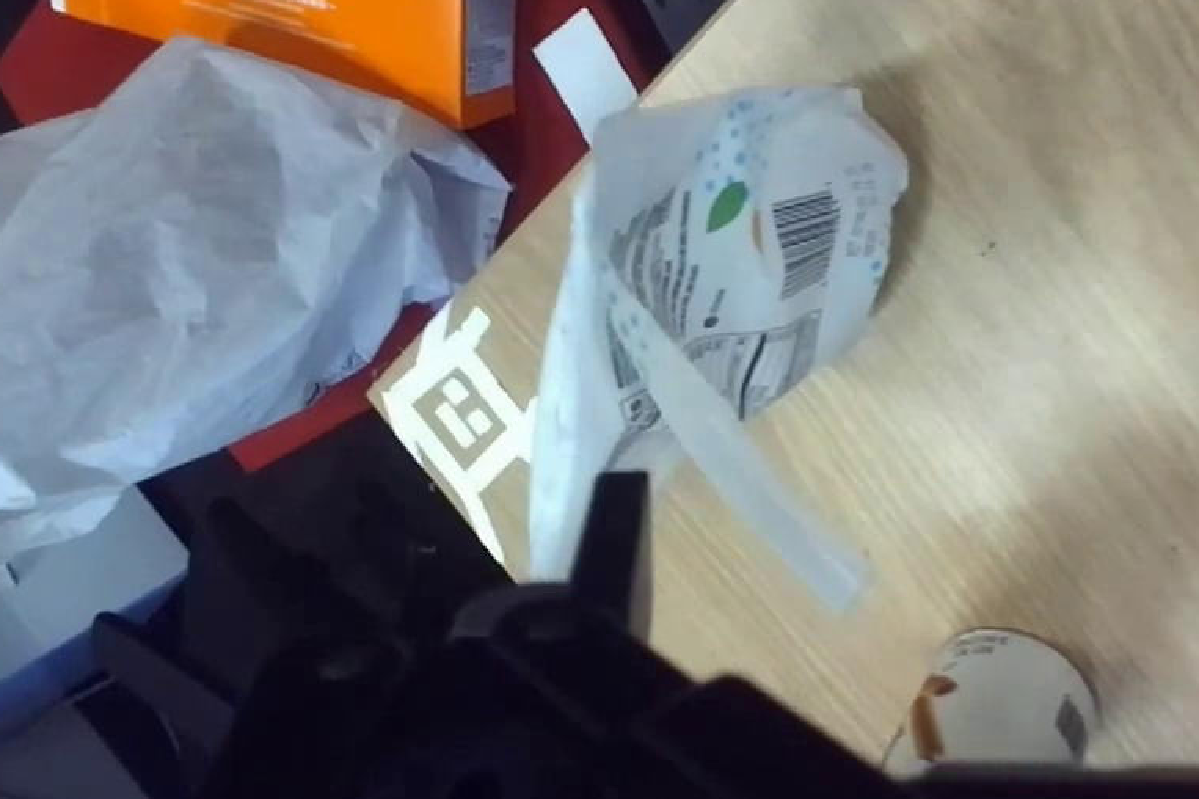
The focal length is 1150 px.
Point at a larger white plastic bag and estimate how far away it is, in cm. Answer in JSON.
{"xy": [160, 306], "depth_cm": 61.7}
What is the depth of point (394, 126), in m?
0.636
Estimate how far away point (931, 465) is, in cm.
44.2
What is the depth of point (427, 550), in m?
1.563
